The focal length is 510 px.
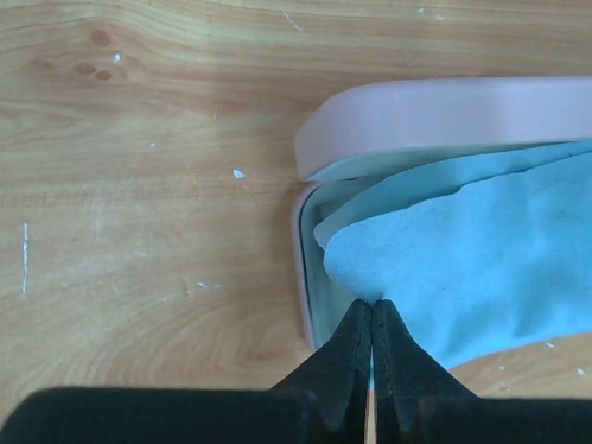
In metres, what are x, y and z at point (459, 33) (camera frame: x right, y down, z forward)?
(0.062, -0.071, 0.189)

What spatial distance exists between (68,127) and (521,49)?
164mm

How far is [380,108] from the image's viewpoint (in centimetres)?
10.1

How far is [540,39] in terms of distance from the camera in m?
0.193

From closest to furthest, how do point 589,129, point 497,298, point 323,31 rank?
point 589,129, point 497,298, point 323,31

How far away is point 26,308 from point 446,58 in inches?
6.59

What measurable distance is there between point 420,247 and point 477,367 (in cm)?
8.2

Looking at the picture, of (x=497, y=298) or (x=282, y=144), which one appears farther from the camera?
(x=282, y=144)

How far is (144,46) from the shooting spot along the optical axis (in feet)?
0.573

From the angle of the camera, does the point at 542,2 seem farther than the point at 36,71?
Yes

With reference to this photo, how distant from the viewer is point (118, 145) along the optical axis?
0.176 meters

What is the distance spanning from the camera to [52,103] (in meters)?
0.172

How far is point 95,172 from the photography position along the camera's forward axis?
17.6 centimetres

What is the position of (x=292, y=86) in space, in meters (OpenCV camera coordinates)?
(-0.001, -0.047, 0.182)

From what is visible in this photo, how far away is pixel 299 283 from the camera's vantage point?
0.606ft

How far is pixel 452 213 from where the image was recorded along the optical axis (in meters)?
0.150

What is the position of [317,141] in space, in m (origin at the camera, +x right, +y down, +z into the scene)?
(0.005, -0.018, 0.115)

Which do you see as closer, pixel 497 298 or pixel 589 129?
pixel 589 129

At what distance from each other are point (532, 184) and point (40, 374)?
171 mm

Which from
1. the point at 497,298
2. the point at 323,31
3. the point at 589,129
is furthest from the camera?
the point at 323,31

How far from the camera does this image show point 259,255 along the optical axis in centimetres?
18.5

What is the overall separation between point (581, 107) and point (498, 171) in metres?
0.050

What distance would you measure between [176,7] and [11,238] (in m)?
0.089
